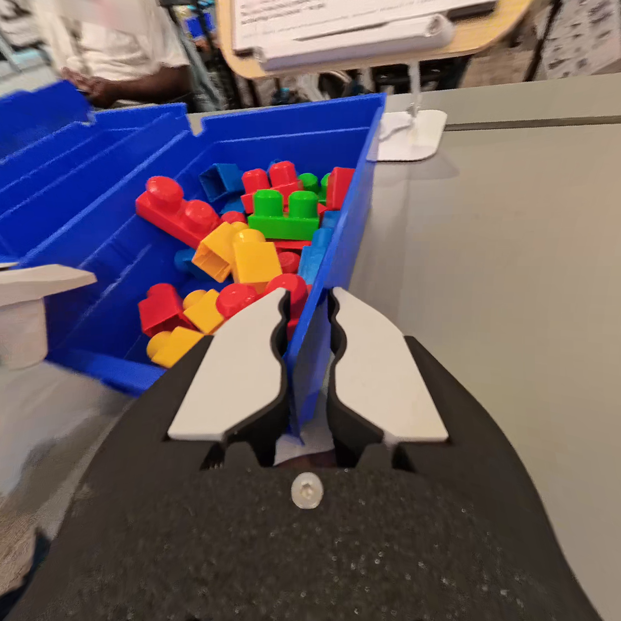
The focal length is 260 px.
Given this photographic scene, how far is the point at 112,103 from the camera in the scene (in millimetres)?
980

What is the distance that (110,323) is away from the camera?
224mm

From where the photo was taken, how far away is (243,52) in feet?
1.070

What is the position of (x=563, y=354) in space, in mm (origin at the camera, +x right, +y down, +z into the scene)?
(169, 29, 174)

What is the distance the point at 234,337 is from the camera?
93 mm

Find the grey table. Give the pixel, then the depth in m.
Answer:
(504, 268), 0.224 m

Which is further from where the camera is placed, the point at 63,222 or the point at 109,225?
the point at 63,222

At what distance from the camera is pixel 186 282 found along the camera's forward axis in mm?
287

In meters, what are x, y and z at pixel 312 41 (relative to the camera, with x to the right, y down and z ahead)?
(0.002, -0.288, 0.279)

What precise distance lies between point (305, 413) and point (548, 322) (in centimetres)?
18.6

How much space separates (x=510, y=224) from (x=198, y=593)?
32.6 centimetres

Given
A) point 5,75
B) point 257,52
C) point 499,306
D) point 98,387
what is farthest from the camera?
point 5,75

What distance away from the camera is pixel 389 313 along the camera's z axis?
0.718 feet

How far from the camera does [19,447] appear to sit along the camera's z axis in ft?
0.684

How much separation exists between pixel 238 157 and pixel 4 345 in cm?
28.3

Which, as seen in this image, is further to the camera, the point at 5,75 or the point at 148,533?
the point at 5,75

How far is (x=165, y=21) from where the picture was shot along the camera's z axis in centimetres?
95.9

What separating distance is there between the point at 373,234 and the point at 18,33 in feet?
6.623
